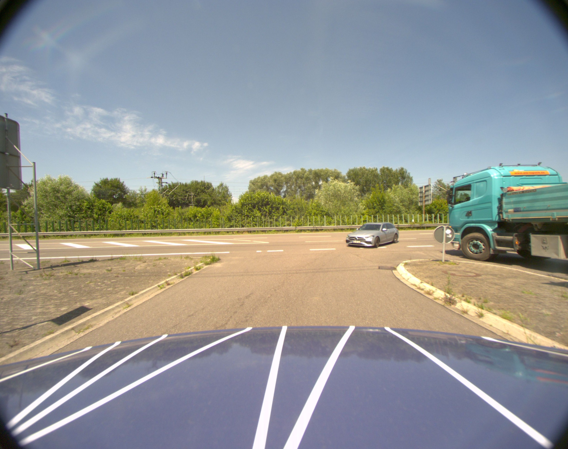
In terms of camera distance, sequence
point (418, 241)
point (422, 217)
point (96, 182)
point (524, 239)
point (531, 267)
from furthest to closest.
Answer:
1. point (96, 182)
2. point (422, 217)
3. point (418, 241)
4. point (531, 267)
5. point (524, 239)

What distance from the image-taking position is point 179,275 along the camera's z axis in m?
6.51

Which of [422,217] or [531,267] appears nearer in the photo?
[531,267]

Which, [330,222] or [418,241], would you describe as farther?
[330,222]

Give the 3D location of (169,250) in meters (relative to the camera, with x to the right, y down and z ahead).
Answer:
(-7.64, 1.54, 13.13)

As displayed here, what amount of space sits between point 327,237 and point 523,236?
12.8 m

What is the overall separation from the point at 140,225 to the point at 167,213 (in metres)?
3.31

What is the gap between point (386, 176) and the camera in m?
67.0

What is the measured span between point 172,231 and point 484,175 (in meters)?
25.1

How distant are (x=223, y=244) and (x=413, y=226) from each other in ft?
74.2

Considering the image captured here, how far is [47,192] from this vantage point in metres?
23.1

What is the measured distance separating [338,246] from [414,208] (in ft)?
72.0

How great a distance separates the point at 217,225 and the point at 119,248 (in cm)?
1197

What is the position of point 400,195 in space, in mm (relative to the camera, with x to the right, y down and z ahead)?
(16530, -4524, 28457)

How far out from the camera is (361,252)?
11070 mm

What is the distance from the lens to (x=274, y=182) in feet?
204

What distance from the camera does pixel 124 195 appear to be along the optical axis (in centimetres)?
5429

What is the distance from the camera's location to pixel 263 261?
9.12 metres

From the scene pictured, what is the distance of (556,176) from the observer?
6.76m

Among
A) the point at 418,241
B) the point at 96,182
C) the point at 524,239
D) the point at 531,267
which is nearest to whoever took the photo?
the point at 524,239

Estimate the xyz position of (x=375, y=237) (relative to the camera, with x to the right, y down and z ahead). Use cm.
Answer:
(533, 65, 1176)

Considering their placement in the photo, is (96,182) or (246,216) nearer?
(246,216)

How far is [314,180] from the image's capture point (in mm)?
63051
